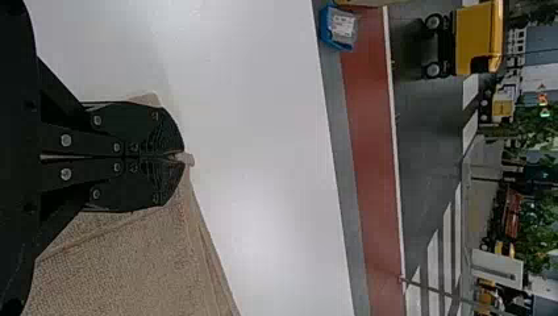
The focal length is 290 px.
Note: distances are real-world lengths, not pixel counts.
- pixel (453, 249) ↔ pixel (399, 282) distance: 3.16 metres
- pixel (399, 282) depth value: 3.23 metres
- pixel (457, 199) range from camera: 5.65 metres
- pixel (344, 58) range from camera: 2.02 metres
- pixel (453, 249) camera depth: 5.58 metres
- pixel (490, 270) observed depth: 6.03 metres
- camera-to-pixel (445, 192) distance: 4.81 metres
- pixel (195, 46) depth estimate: 0.25 metres
